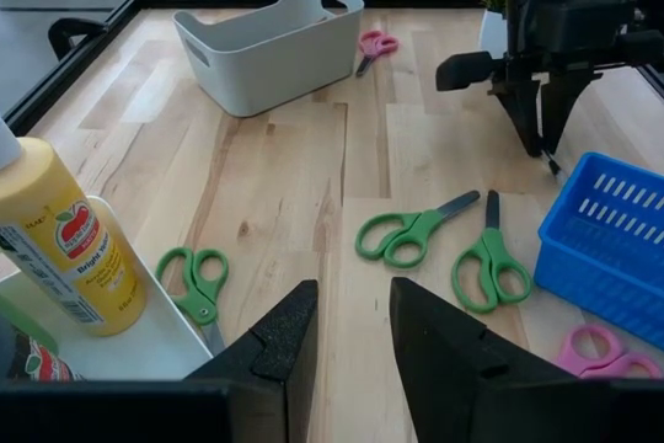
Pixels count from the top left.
how to center the jaws on the yellow bottle at [10, 186]? left or right, up or down, how much Answer: left 15.0cm, up 1.1cm
My fingers vs the green scissors at [488, 250]: how far apart, left to right? Answer: right 12.4cm
how far forward must the claw go to be level with the blue basket at [643, 234] Answer: 19.2cm
What's the approach-axis offset to the yellow bottle at [10, 186] from the fingertips? Answer: 7.7cm
Quick one: is the blue basket at [643, 234] leftward of the tool tip? Answer yes or no. Answer: no
